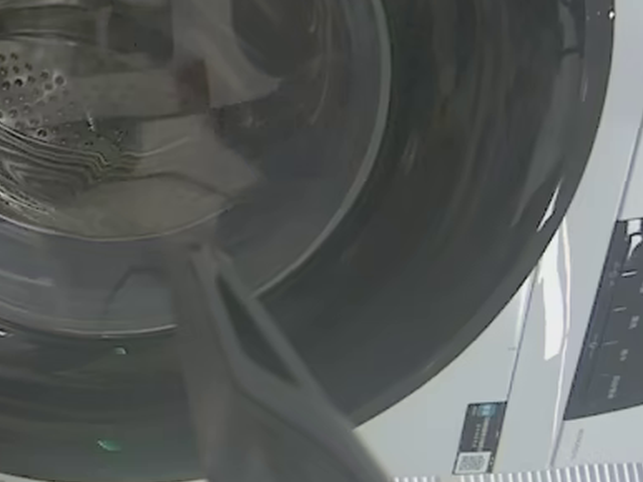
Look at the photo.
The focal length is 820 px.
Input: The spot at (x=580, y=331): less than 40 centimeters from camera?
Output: No
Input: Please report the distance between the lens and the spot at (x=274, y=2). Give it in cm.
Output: Estimated at 46.1 centimeters.
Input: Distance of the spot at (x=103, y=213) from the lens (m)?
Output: Roughly 0.528 meters from the viewpoint.
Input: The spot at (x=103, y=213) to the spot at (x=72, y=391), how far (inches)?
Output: Approximately 4.7 inches.
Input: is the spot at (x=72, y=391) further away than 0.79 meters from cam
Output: No
